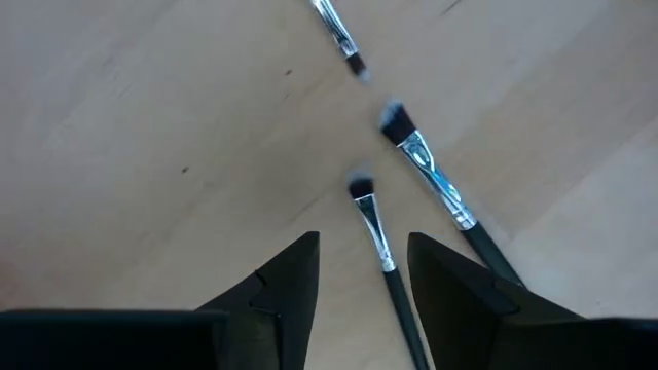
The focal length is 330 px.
**Say which is nearer to the lens: the spot at (x=287, y=325) or the spot at (x=576, y=242).**
spot at (x=287, y=325)

**Guess how far the spot at (x=428, y=62) is from the lens. Use centimetres. Leave out the unit.**
11.2

**Give me the range from the camera to the spot at (x=157, y=211). Use centimetres. Leave out the unit.**
11.4

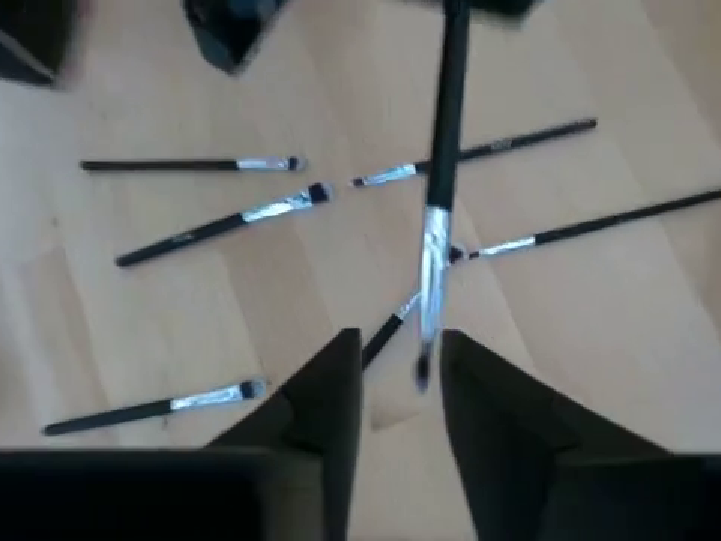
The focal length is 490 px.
**Say which is nearer to the lens: the spot at (x=122, y=185) or the spot at (x=367, y=495).**
spot at (x=367, y=495)

**Guess how far the spot at (x=236, y=50) is from the lens. Use centimetres. Leave out the unit.**
17.7

**Give me the range from the camera to the spot at (x=676, y=65). Use centimetres. Leave out the unit.**
27.1

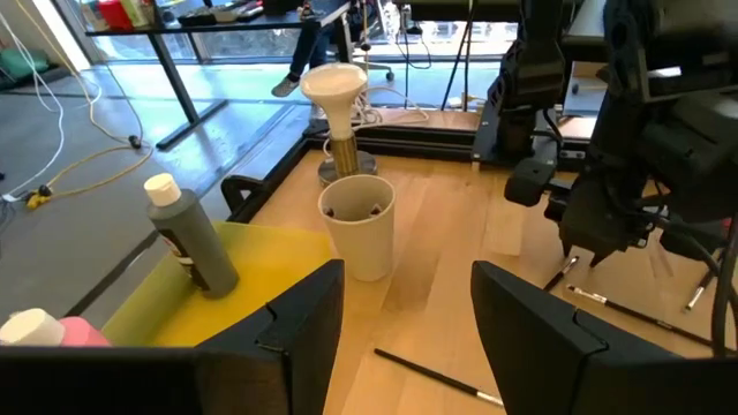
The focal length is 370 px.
**Say which is nearer to the lens: the spot at (x=105, y=211) or the spot at (x=664, y=161).**
spot at (x=664, y=161)

**Guess how far the spot at (x=111, y=44) is from the lens. Use centimetres. Leave out the unit.**
393.4

**Give me the range from the camera to the spot at (x=498, y=163). Use centimetres. Leave out the unit.**
57.8

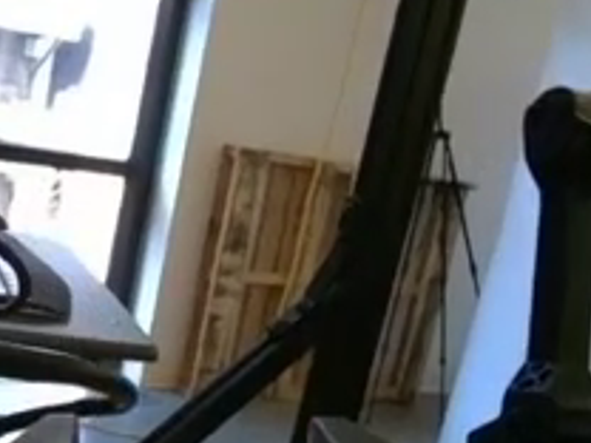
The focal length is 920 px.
**Guess how far the spot at (x=180, y=49) is from the lens. Use centimetres. Leave out the unit.**
352.2

**Give me the range from the camera to the spot at (x=251, y=160). Use centimetres. Leave out the unit.**
355.0

